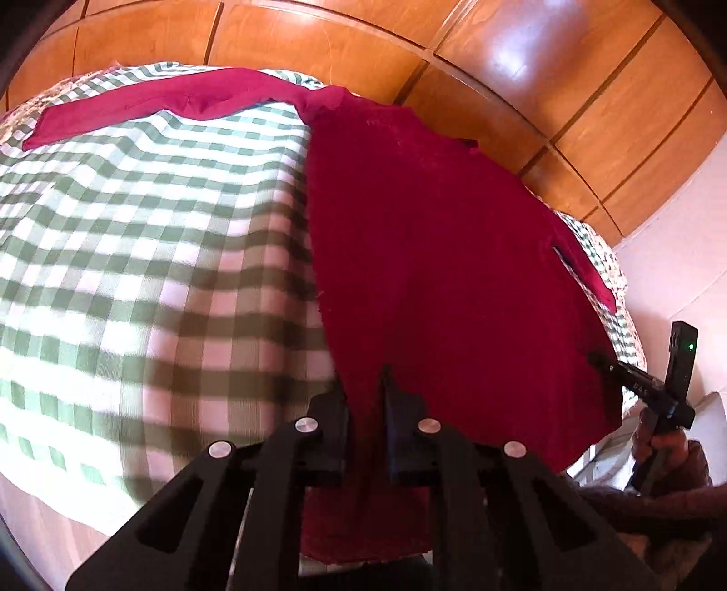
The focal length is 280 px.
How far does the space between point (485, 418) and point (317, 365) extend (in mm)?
108

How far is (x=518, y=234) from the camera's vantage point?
0.303 meters

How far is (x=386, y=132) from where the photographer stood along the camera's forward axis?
0.883ft

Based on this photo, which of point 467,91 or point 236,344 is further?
point 467,91

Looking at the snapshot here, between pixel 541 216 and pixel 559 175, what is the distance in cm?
37.3

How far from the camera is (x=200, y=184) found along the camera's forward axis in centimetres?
17.1

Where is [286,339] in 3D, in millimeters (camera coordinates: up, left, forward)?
(-18, 37, 132)

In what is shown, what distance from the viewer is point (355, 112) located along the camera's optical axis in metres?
0.262

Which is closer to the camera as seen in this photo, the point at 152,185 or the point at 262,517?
the point at 262,517

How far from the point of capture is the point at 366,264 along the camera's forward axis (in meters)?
0.167

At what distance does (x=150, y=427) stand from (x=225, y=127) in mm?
261

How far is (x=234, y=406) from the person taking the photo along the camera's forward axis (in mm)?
108

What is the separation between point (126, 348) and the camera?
0.319 feet

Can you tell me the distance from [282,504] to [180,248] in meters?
0.150

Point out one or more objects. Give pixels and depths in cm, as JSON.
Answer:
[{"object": "checked bed", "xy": [136, 272], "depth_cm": 12.0}, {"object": "sweater", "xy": [445, 272], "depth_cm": 20.1}]

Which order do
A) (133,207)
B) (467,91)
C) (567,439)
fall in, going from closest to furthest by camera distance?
(133,207)
(567,439)
(467,91)

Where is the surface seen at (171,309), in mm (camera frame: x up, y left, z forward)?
(-3, 98, 118)

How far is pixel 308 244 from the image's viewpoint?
0.556 ft
